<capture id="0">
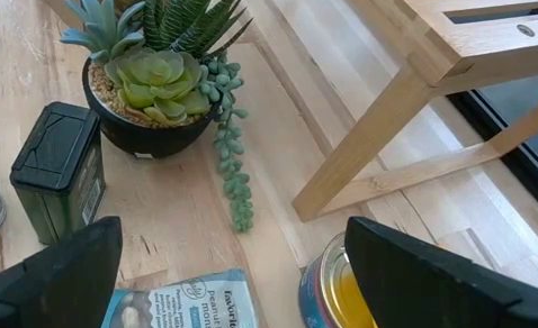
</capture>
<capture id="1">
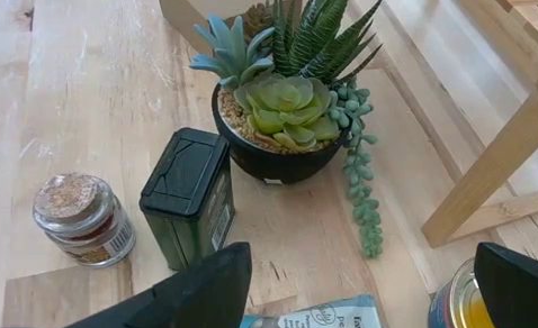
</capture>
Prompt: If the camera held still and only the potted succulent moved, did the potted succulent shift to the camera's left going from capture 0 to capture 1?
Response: no

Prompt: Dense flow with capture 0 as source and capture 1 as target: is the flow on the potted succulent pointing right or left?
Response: right

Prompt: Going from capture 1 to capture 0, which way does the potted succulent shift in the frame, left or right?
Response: left

